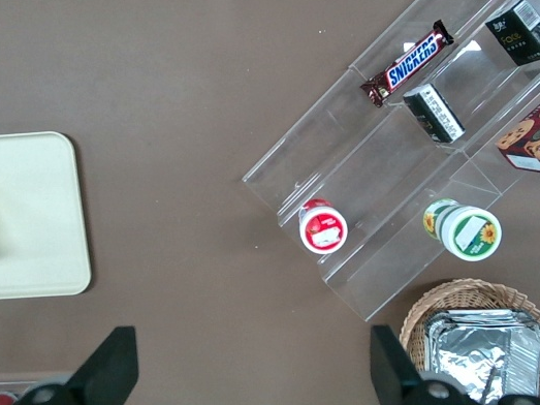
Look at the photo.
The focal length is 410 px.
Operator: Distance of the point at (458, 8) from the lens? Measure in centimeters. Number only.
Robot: 55.3
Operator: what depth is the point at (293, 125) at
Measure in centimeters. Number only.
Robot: 59.2
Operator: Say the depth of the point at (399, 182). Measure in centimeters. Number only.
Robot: 60.8
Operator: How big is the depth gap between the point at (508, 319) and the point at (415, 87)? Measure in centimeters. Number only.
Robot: 11.2
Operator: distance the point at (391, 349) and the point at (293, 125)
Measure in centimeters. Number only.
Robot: 49.7
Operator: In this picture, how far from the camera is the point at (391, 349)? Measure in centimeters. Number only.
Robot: 11.9
